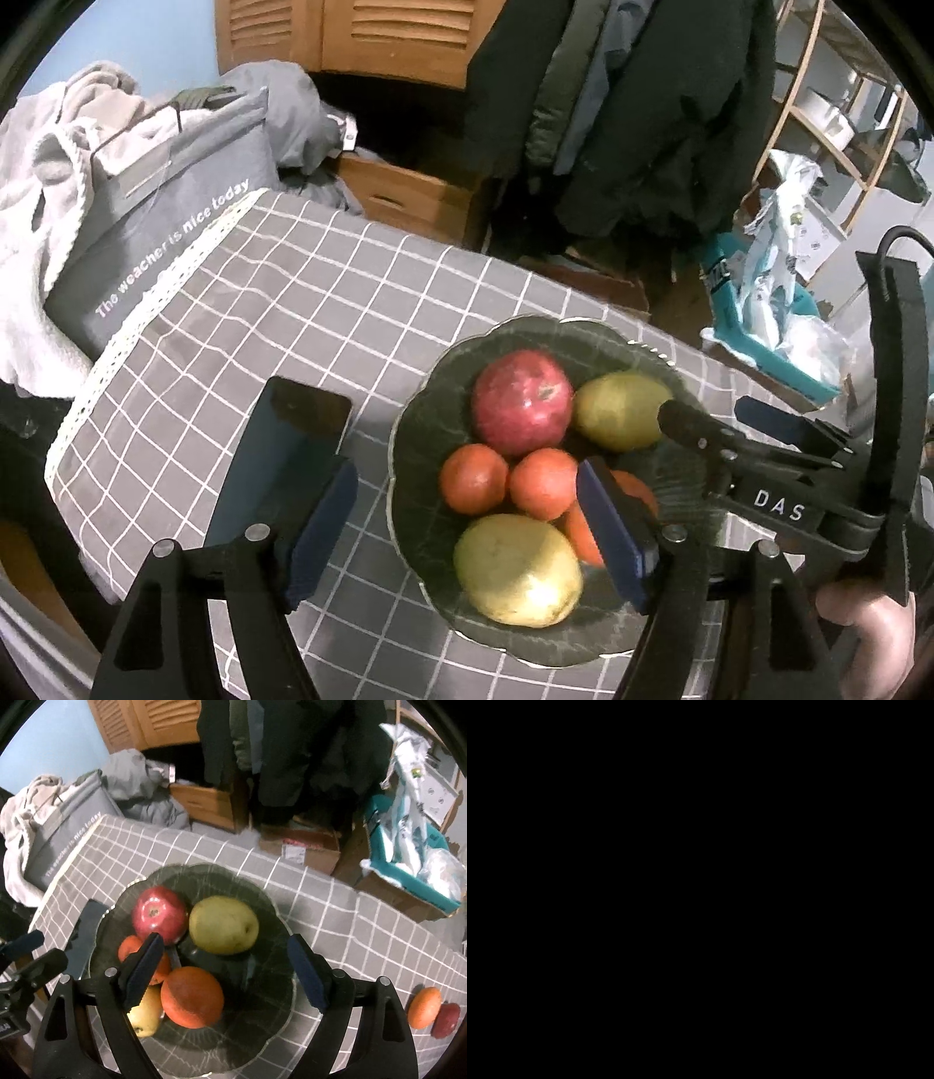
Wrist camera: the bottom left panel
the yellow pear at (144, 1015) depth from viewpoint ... 13 cm
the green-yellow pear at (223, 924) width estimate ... 7 cm
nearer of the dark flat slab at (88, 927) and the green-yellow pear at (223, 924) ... the green-yellow pear
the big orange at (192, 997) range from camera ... 14 cm
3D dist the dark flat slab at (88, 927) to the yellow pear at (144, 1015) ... 20 cm
